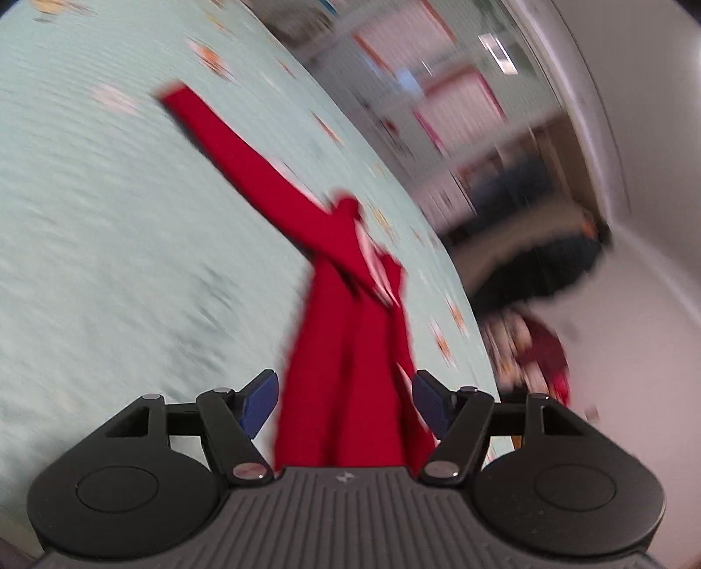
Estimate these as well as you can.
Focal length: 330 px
Q1. Depth to the quilted mint bedspread at (x=109, y=262), please.
A1. around 0.14 meters

Q2. Depth to the surface at (x=427, y=142), please.
A2. around 2.33 meters

Q3. Depth to the surface at (x=576, y=198), please.
A3. around 2.57 meters

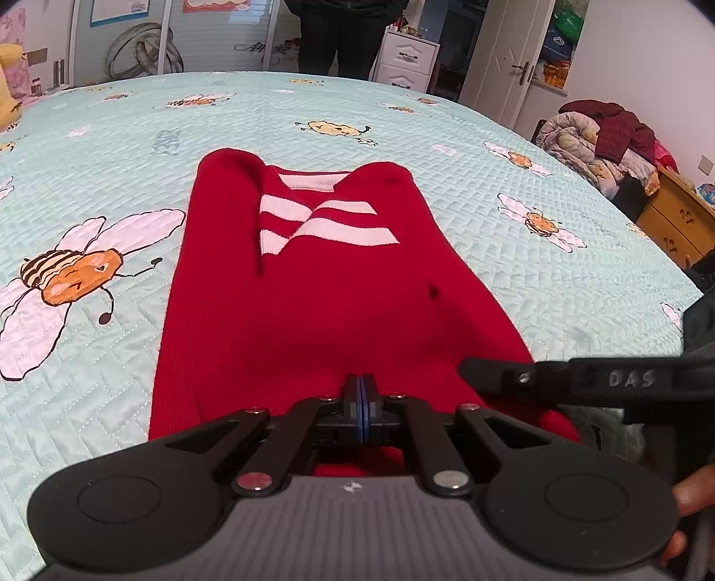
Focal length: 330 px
Q4. Depth to the light green quilted bedspread at (x=469, y=148), please.
A4. around 0.62 meters

Q5. Depth to the person at (x=344, y=40), please.
A5. around 1.21 meters

Q6. Depth to the surface at (x=428, y=23), please.
A6. around 3.07 meters

